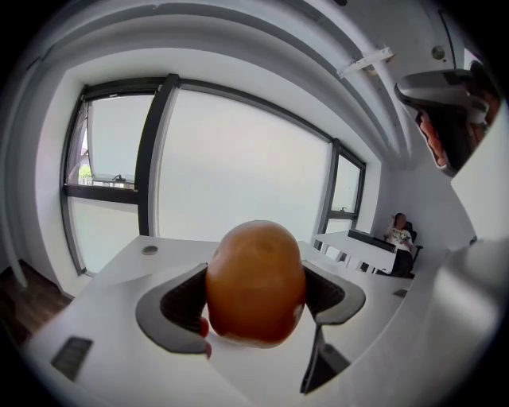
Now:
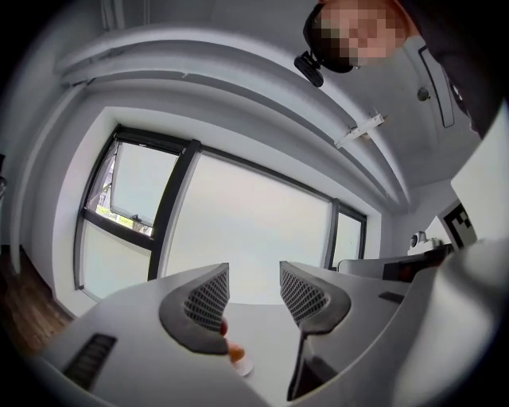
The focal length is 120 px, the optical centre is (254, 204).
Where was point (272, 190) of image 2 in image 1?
[266, 124]
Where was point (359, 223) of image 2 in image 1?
[358, 170]
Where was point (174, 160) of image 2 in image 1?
[149, 100]
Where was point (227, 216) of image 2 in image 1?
[216, 155]
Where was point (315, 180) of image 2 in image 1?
[314, 113]
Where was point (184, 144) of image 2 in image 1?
[160, 81]
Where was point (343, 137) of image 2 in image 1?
[346, 66]
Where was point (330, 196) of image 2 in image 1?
[330, 136]
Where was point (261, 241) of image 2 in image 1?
[257, 181]
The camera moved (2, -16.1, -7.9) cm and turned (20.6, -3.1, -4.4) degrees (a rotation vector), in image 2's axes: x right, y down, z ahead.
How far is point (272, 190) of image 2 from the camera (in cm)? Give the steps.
In image 1: (266, 124)
Lens distortion: too large to triangulate
Depth by eye ~ 113.3 cm
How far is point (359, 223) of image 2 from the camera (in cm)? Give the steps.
In image 1: (358, 170)
Lens distortion: too large to triangulate
Depth by eye ~ 154.3 cm
